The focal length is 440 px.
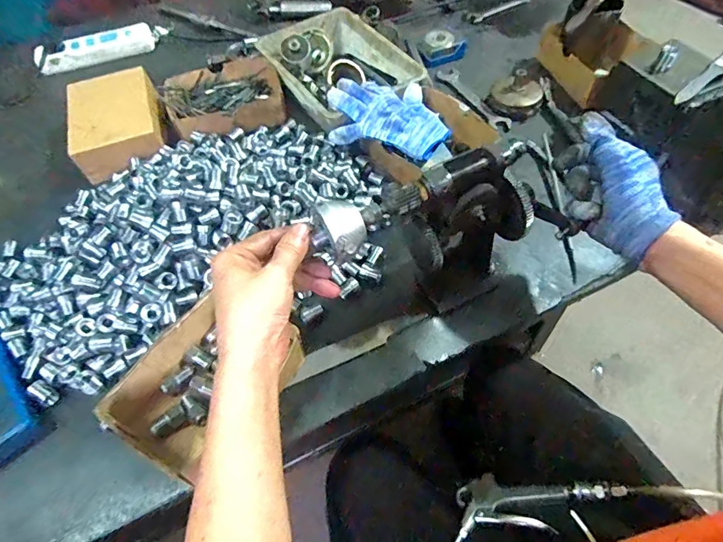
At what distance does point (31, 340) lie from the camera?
0.485 meters

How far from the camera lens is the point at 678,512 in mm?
448

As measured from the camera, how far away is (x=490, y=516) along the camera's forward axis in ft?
1.644

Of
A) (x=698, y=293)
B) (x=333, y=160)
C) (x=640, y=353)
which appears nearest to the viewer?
(x=698, y=293)

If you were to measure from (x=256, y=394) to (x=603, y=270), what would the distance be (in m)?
0.433

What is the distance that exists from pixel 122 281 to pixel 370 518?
1.311 ft

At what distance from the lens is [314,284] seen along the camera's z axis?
0.359 m

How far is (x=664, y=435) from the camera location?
101.6 cm

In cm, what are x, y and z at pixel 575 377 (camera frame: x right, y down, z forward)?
(53.1, 26.4, 109.2)

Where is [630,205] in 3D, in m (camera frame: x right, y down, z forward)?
(0.232, -0.056, 0.380)

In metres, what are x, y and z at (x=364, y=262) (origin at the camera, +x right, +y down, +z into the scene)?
(0.003, -0.010, 0.522)

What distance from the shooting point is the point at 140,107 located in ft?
2.142

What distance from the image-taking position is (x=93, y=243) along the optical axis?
504 mm

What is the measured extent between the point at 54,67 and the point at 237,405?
0.853 m

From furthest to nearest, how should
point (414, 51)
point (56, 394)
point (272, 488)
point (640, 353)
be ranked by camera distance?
point (640, 353), point (414, 51), point (56, 394), point (272, 488)

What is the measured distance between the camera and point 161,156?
0.626m

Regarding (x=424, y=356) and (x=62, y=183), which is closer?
(x=424, y=356)

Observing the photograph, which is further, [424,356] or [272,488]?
[424,356]

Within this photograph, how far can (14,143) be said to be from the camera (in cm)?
70.7

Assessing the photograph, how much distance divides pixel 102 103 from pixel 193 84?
13.6 centimetres

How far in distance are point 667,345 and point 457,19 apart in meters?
0.864

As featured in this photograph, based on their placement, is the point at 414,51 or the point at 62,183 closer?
the point at 62,183

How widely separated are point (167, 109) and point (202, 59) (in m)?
0.242
